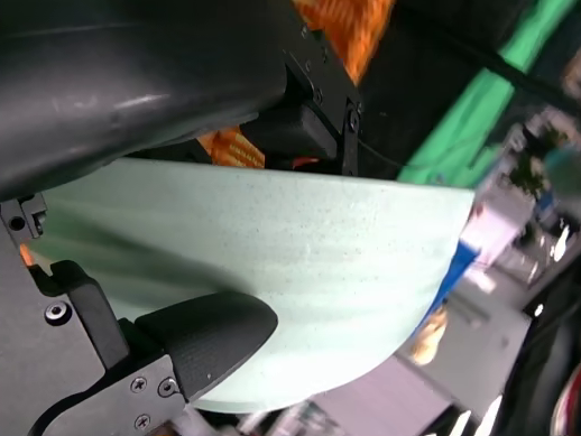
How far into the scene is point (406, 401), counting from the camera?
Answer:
From the viewpoint of this photo, point (406, 401) is 418.4 centimetres away.
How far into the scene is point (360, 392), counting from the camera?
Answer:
The distance between the lens and point (360, 392) is 431.7 centimetres.
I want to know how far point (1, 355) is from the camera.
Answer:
The depth at point (1, 355) is 6.5 centimetres.
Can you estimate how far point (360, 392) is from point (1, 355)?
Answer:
The straight-line distance between point (1, 355) and point (360, 392) is 463.8 centimetres.
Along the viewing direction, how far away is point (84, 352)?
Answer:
In camera coordinates, point (84, 352) has a depth of 7.3 centimetres.
